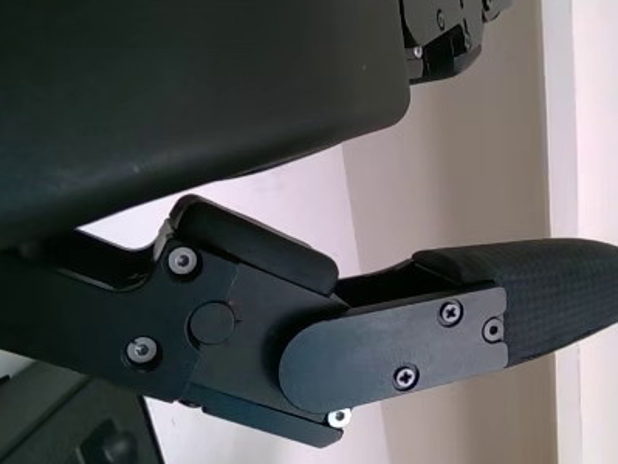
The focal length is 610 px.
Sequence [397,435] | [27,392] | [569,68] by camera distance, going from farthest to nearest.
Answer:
[397,435], [569,68], [27,392]

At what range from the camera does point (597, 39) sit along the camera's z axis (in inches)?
18.42

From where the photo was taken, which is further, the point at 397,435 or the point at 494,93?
the point at 397,435

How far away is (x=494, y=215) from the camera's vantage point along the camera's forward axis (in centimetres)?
53.5

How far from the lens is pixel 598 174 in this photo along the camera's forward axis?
1.632 ft

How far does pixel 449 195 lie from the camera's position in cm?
54.3

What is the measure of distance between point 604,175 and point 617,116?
0.163 ft

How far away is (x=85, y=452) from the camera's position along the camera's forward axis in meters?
0.230

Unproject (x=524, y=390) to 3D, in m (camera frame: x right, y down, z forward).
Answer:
(0.209, 0.154, 0.573)

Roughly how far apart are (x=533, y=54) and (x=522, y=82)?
2.3 cm

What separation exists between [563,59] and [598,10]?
1.83 inches

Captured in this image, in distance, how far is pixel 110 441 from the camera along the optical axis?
0.792 feet

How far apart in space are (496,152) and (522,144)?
2.3cm

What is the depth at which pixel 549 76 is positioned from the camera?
47.4cm

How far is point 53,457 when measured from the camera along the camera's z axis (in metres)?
0.212

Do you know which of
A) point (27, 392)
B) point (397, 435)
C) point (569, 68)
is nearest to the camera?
point (27, 392)

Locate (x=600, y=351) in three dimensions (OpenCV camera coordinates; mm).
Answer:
(272, 112, 546)

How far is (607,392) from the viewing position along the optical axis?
1.824ft

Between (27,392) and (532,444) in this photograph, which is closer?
(27,392)

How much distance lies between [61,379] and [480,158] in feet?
1.302

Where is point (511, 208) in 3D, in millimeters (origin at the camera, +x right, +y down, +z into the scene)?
(180, -21, 527)

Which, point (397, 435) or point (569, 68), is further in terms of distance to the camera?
point (397, 435)

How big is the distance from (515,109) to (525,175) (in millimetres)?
58
